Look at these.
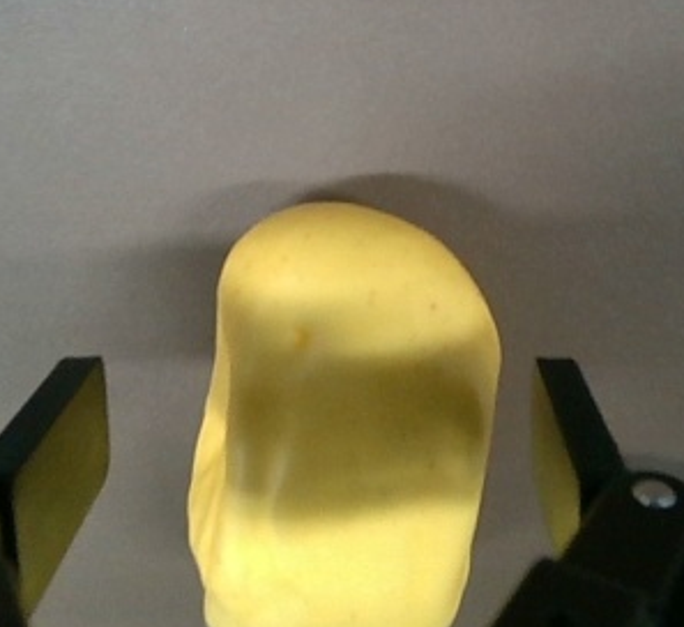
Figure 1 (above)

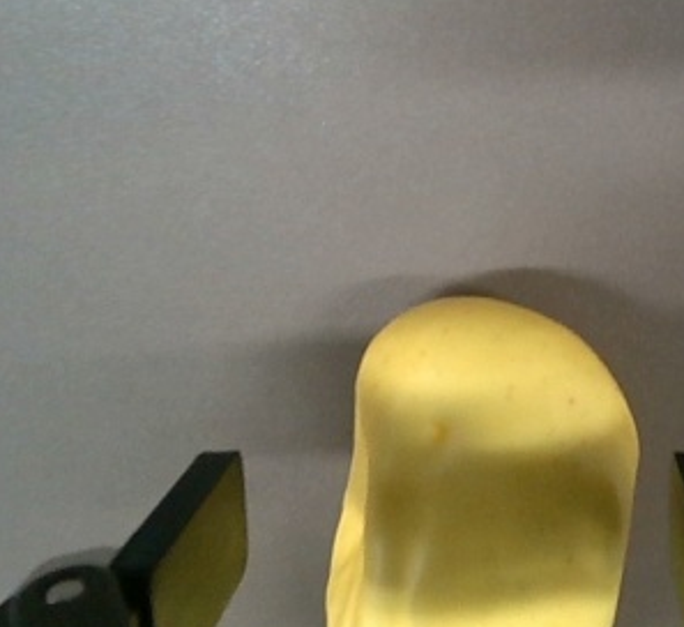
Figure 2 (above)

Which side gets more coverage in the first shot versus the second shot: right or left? right
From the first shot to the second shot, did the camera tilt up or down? up
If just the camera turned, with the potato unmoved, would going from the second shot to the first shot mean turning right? yes
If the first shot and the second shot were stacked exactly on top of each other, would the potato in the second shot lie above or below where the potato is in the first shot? below
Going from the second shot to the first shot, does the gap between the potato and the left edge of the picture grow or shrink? shrink
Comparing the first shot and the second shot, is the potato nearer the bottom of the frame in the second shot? yes
